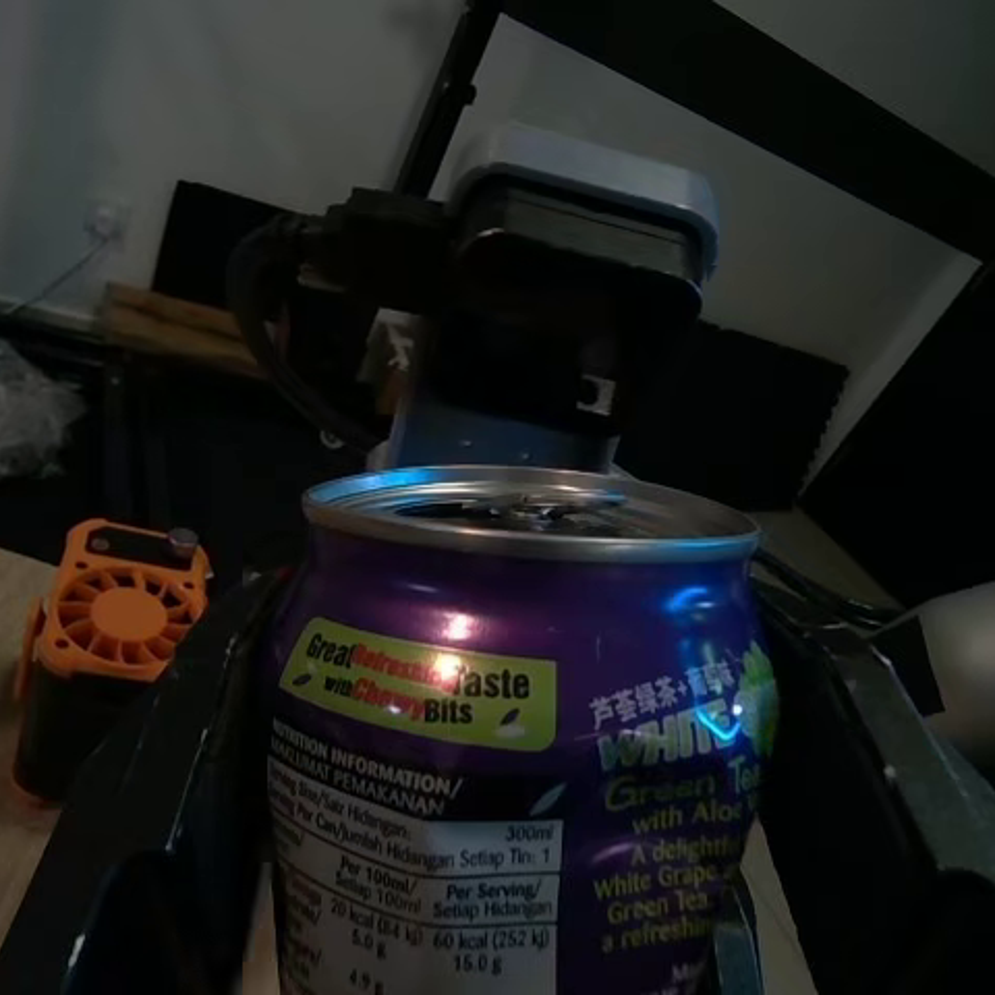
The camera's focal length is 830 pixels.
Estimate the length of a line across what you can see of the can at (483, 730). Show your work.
Actual size ≈ 4.6 cm
Opposite edges: (270, 730), (772, 730)
Size in the image = 772 − 270 = 502 px
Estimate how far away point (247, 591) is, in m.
0.09
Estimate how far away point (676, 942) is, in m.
0.08
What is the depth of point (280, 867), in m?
0.08
